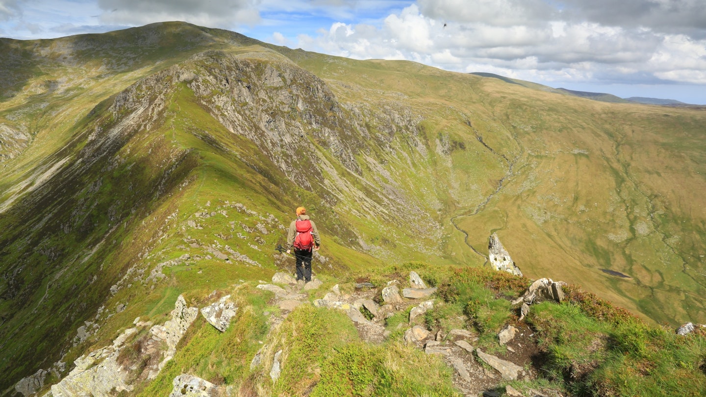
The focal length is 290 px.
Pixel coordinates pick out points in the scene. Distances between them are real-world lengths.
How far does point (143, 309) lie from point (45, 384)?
864 inches

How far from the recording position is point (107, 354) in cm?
2219

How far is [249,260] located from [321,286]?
3101 centimetres

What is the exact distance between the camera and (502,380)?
10.4 metres

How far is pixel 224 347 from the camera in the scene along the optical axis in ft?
46.0

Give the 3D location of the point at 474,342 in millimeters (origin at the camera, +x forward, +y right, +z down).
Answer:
(12289, 5077, 6021)

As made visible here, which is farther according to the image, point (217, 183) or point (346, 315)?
point (217, 183)

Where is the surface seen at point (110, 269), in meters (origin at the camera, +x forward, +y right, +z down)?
(54.78, -45.22, 13.31)

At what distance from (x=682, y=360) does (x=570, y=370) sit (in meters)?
2.70

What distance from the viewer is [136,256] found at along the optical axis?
49062 millimetres

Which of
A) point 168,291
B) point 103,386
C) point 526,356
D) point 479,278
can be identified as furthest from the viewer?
point 168,291

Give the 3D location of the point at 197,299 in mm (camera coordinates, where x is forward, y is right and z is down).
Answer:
(20219, -10716, 6969)

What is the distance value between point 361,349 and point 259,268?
113 feet

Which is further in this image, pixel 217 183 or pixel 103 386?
pixel 217 183

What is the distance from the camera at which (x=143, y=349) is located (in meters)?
19.8

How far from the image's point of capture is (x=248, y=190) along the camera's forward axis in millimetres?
69562

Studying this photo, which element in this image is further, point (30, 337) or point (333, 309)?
point (30, 337)

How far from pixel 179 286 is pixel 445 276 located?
103 feet

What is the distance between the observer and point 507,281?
15773mm

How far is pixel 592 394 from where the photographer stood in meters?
8.48

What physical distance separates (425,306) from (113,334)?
28578 millimetres

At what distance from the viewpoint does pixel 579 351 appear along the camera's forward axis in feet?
32.5

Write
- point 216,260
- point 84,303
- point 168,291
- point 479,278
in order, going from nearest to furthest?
point 479,278 → point 168,291 → point 216,260 → point 84,303
